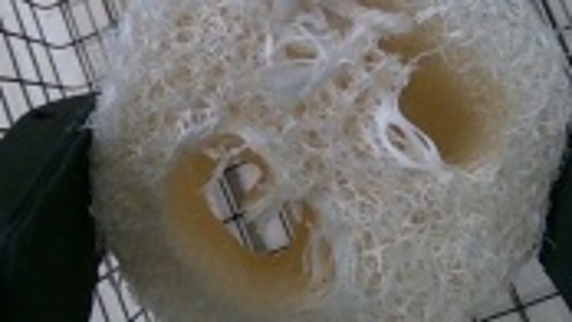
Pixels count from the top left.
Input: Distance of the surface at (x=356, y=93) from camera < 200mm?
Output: Yes.
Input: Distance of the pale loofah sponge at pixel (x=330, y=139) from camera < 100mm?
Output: Yes.
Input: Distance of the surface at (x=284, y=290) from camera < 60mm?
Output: No.
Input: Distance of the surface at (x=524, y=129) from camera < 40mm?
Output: No.
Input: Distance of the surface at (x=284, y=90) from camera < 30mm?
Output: No.
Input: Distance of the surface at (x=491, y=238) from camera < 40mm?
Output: No.
